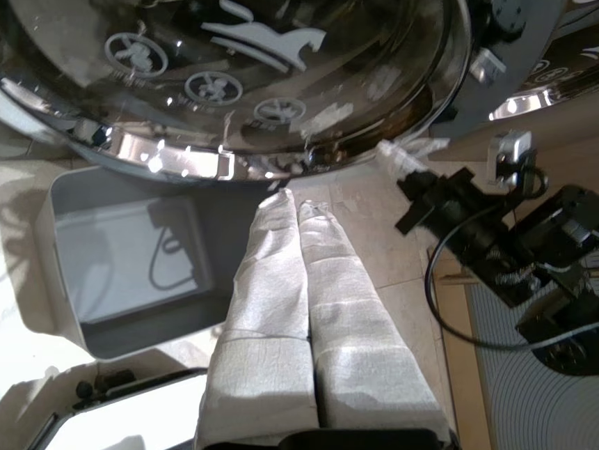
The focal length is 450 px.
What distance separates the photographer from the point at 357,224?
52.61 inches

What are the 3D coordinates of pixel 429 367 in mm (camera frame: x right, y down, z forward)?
(397, 440, 1434)

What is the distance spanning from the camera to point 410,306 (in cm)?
141.9

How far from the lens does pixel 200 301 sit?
0.914 metres

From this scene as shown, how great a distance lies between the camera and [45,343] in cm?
78.4

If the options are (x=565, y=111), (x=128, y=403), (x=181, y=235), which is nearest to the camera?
(x=128, y=403)

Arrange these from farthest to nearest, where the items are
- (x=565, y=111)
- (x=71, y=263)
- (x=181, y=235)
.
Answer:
(x=565, y=111), (x=181, y=235), (x=71, y=263)

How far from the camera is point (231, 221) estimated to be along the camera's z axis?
0.923m

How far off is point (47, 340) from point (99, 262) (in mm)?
176

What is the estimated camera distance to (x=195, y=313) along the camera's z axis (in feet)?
2.629

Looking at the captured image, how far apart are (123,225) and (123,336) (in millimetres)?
304

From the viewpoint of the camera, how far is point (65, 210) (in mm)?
804

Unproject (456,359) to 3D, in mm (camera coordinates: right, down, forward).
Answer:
(486, 421, 1465)

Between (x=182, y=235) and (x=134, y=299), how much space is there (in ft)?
0.586

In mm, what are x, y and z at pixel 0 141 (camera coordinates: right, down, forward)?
(-485, -135, 688)

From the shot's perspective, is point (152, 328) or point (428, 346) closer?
point (152, 328)

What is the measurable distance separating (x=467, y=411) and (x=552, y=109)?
2.986ft

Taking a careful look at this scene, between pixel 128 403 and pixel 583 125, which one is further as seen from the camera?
pixel 583 125

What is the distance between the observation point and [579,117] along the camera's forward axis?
1274 mm

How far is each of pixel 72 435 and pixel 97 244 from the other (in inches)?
15.85

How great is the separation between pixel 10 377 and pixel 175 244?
0.404 m

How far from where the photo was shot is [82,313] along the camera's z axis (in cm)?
82.9

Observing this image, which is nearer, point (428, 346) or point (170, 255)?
point (170, 255)
